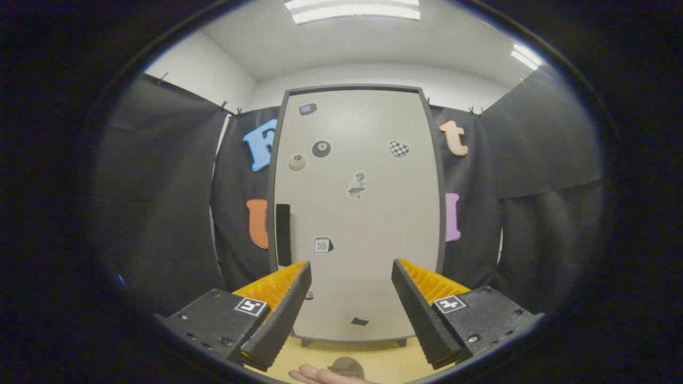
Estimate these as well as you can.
[request] What's the distance to the checkered sticker @ x=398, y=149 from the camera position?
[reply] 403 millimeters.
[request] Estimate the real-world distance between point x=312, y=208 and the checkered sticker @ x=398, y=149.
[reply] 269 millimeters.
[request] Is point x=343, y=226 nearer the camera than point x=469, y=193 is?
[reply] Yes.
[request] Point x=312, y=208 closer than point x=250, y=158?
[reply] Yes.
